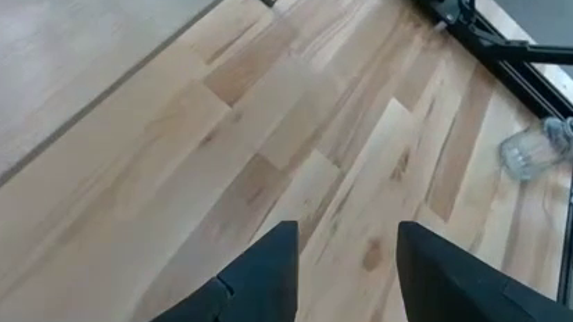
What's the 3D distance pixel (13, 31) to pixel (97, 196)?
15.9 centimeters
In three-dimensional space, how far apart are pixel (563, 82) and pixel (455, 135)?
35.0 centimeters
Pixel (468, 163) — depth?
56.7 centimeters
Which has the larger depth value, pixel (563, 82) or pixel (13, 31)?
Pixel (563, 82)
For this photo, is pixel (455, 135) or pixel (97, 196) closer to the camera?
Pixel (97, 196)
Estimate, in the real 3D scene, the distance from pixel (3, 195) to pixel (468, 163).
49.7 centimeters
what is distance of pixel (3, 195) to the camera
32.0 centimeters
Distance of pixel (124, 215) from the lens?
35.1 centimeters
